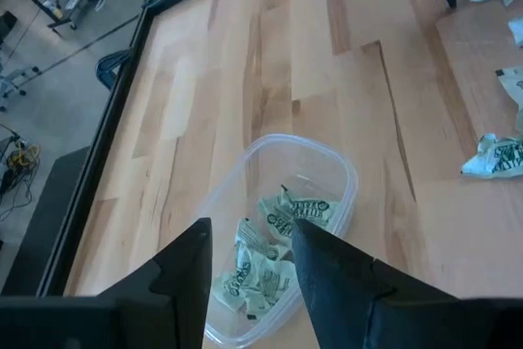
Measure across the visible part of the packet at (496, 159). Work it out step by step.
True size ~ 2.3 cm
Edge pixels: (496, 139), (496, 176)
Apparent size = 176 - 139 = 37 px
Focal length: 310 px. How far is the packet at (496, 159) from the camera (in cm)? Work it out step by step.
Distance = focal length * true size / apparent size = 310 * 2.3 / 37 = 19.3 cm
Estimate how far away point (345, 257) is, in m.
0.075
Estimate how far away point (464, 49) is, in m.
0.243
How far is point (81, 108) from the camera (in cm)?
261.6
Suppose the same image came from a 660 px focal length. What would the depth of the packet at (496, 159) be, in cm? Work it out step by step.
Distance = focal length * true size / apparent size = 660 * 2.3 / 37 = 41.0 cm
